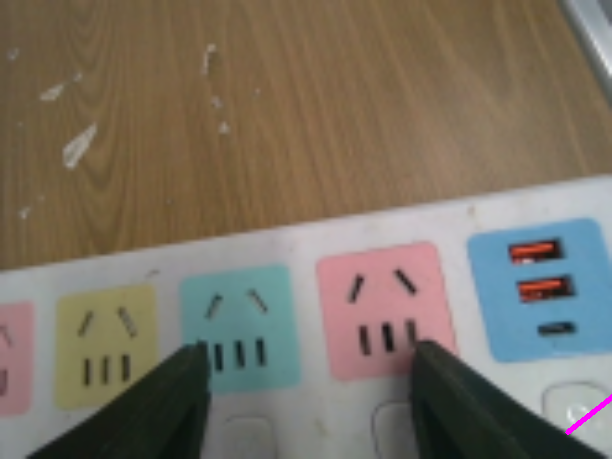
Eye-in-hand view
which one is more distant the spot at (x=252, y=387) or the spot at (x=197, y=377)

spot at (x=252, y=387)

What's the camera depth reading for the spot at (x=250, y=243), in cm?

11.2

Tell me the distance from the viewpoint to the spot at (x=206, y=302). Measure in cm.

11.0

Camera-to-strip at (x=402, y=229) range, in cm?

10.5

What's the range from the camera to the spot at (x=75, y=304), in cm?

11.7

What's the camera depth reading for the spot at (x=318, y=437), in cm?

9.7

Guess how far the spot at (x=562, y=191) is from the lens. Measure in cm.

10.0

